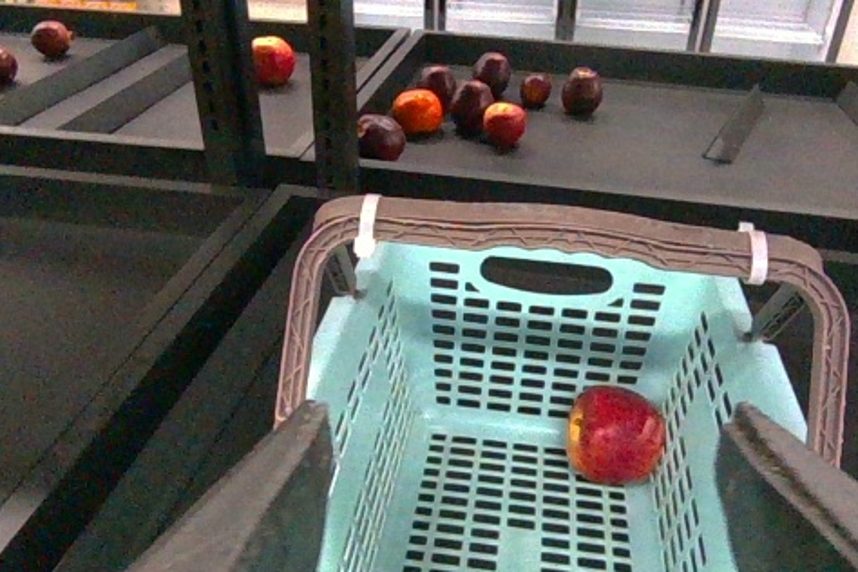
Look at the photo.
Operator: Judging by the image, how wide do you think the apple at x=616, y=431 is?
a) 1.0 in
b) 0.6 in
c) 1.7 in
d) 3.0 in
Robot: d) 3.0 in
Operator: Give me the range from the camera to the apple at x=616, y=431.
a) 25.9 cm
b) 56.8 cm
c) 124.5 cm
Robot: b) 56.8 cm
